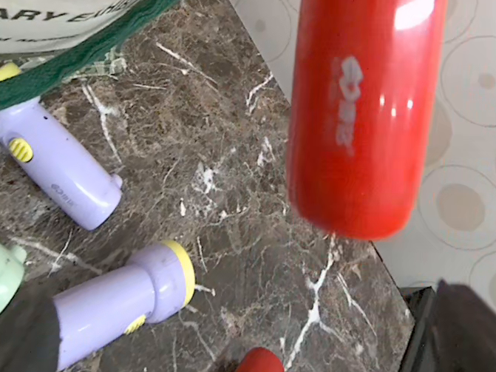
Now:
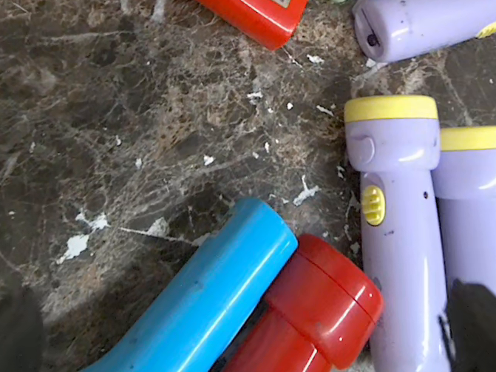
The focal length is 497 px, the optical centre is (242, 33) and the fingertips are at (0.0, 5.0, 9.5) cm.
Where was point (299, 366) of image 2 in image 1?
out of view
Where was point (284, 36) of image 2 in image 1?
out of view
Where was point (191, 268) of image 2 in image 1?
out of view
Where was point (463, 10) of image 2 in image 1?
[109, 311]
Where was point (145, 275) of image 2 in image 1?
out of view
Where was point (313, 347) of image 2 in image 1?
out of view
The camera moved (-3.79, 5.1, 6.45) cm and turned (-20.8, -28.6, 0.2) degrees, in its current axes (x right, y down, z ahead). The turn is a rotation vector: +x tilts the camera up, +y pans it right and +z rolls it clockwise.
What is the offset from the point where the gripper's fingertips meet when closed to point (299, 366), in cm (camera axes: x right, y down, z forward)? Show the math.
Same point in image 1: out of view, so can't triangulate
Depth ~ 19.9 cm
Right of the camera ~ 2.3 cm
Down from the camera ~ 12.5 cm
From the fingertips = (right, down, depth) - fingertips = (2.3, 12.5, 19.9) - (0.0, 5.0, 9.5) = (2.3, 7.5, 10.4) cm
Would the fingertips close on that exact spot? no
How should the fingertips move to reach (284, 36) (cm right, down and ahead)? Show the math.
Same point in image 1: out of view, so can't triangulate
Depth ~ 24.7 cm
Right of the camera = (x - centre x) * depth / focal length = (284 - 242) * 24.7 / 497 = 2.1 cm
Down from the camera = (y - centre y) * depth / focal length = (36 - 33) * 24.7 / 497 = 0.1 cm
From the fingertips = (right, down, depth) - fingertips = (2.1, 0.1, 24.7) - (0.0, 5.0, 9.5) = (2.1, -4.9, 15.2) cm
Would the fingertips close on that exact spot? no
